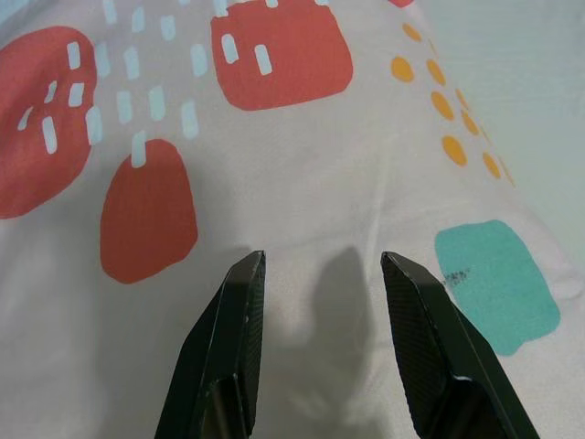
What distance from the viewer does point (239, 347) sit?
74 mm

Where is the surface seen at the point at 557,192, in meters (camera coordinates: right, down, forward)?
(0.234, -0.020, 0.326)

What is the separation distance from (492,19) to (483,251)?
0.349 metres

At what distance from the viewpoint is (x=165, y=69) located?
0.186m

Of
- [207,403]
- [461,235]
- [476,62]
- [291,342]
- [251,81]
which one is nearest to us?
[207,403]

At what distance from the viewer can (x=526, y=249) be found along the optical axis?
162mm

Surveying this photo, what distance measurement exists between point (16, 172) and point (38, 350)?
86 mm

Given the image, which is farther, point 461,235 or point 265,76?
point 265,76

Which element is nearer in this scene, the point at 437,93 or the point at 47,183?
the point at 47,183

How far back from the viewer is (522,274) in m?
0.156

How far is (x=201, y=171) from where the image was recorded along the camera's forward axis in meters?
0.162

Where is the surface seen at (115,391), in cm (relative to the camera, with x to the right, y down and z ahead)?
(-6.4, 6.3, 13.1)

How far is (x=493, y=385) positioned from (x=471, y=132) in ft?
0.506

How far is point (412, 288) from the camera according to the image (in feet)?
0.294

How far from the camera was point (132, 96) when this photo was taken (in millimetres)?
182

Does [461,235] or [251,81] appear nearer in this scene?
[461,235]

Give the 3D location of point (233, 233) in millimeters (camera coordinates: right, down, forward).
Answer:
(-24, 8, 150)

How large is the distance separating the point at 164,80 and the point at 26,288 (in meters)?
0.113

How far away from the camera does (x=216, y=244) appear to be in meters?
0.149

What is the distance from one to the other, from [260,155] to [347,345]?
0.086m

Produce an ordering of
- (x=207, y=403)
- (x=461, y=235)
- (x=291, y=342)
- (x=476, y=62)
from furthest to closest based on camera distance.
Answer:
1. (x=476, y=62)
2. (x=461, y=235)
3. (x=291, y=342)
4. (x=207, y=403)

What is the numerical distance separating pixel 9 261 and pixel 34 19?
13.7 centimetres

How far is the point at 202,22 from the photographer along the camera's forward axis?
0.191 meters
